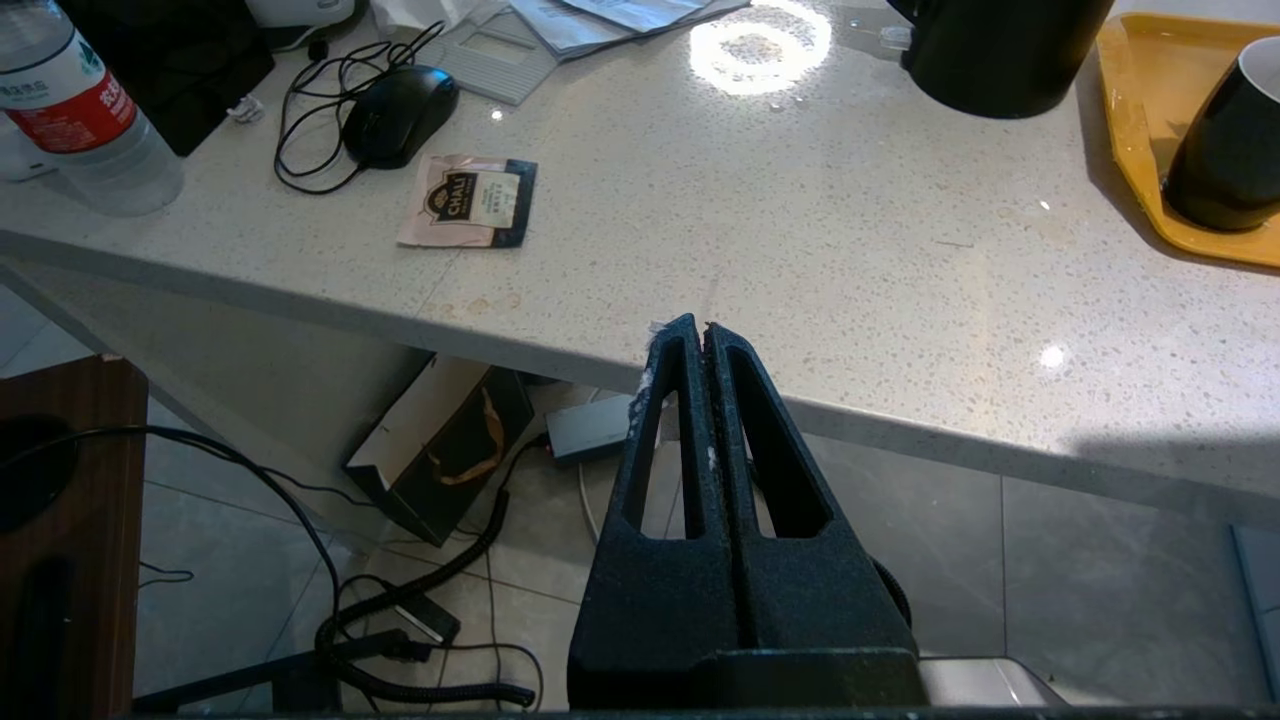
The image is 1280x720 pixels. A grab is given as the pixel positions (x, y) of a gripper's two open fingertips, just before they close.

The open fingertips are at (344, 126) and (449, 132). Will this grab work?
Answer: Yes

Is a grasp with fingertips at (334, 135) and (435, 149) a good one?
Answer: Yes

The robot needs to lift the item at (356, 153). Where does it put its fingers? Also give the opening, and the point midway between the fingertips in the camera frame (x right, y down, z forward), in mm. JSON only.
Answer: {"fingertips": [[337, 137], [439, 139]], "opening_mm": 82, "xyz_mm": [-201, -178, 506]}

